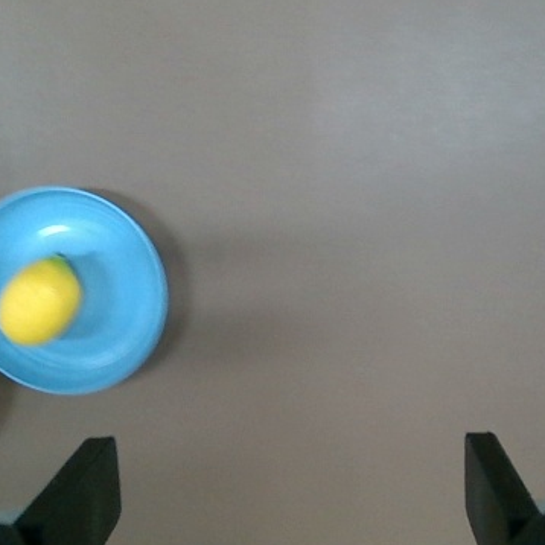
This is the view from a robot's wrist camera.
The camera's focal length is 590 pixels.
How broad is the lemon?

Around 7.4 centimeters

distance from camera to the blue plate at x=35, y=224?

Around 56.3 centimeters

